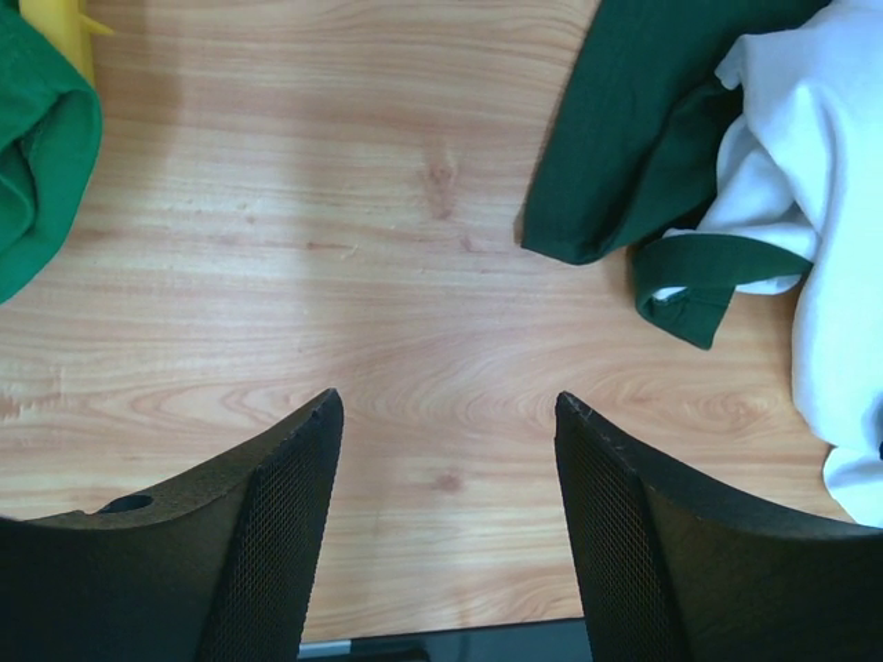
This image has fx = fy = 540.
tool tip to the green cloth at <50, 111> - 14.5 cm
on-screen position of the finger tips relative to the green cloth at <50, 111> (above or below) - below
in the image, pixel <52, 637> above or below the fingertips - below
